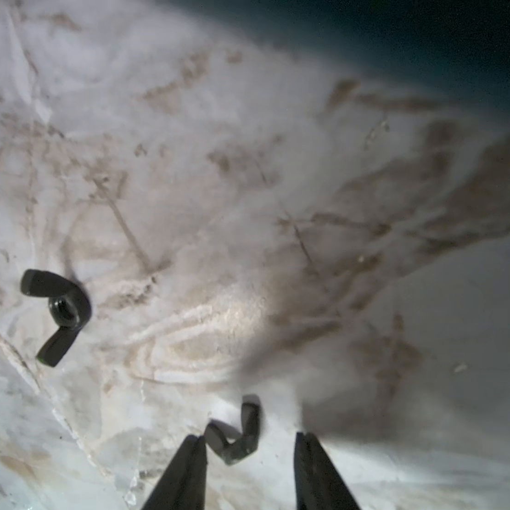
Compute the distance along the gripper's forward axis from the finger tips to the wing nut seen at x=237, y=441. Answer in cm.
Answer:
0.8 cm
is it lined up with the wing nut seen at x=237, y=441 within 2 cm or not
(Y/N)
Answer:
Y
